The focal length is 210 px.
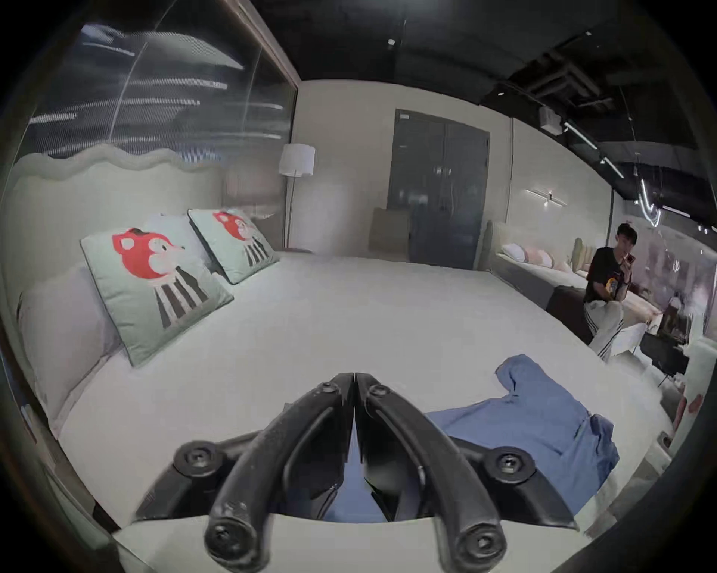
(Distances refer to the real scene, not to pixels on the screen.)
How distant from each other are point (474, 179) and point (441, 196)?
2.011 ft

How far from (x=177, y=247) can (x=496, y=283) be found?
1566 millimetres

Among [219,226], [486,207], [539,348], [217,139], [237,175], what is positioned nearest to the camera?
[539,348]

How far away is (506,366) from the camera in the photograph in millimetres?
433

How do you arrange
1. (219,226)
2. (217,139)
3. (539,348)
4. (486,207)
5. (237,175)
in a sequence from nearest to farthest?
1. (539,348)
2. (219,226)
3. (217,139)
4. (237,175)
5. (486,207)

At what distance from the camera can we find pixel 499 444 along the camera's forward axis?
0.800 ft

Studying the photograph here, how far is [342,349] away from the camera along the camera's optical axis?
492 mm

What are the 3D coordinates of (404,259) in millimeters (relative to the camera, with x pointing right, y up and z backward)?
(405, 242, -1840)

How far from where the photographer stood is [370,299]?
777 millimetres

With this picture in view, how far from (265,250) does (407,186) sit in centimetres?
224.6

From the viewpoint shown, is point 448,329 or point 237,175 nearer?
point 448,329

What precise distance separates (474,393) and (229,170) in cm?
190.9

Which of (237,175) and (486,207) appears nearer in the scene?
(237,175)

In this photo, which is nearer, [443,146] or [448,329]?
[448,329]

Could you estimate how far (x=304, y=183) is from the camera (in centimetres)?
256.0

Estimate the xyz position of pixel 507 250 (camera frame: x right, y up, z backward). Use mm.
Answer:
(2054, 491, -2446)

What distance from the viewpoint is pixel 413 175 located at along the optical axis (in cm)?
252.8

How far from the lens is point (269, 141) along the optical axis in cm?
183.2

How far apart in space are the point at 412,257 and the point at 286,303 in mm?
2510

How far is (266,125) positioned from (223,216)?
1.638 m

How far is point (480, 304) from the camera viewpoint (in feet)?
2.667

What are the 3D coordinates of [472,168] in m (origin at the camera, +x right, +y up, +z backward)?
(1.621, 1.680, -2.437)

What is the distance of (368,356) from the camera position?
47.7cm
